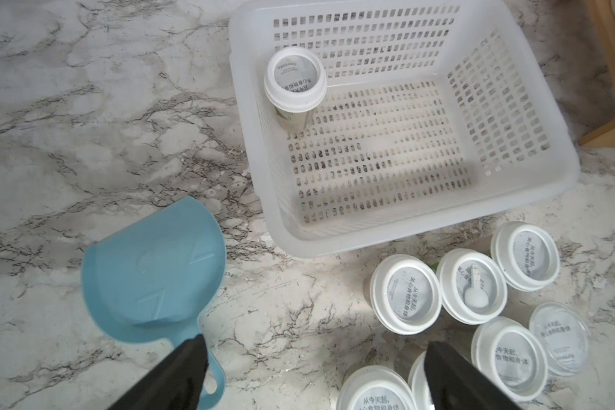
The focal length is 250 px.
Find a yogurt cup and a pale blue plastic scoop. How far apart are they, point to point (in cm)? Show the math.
Yogurt cup: at (295, 78), depth ≈ 28.0 cm
Pale blue plastic scoop: at (152, 273), depth ≈ 28.4 cm
Gap in the image plane ≈ 25.9 cm
Depth gap = 28.4 − 28.0 = 0.4 cm
Distance = √(gap in the image plane² + depth gap²) = √(25.9² + 0.4²) = 25.9 cm
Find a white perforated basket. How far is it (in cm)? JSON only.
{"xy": [435, 142], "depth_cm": 37.8}
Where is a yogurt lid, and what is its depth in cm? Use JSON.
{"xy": [558, 326], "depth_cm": 27.6}
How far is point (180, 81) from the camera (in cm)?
34.7
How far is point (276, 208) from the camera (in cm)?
22.6
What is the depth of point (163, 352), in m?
0.27
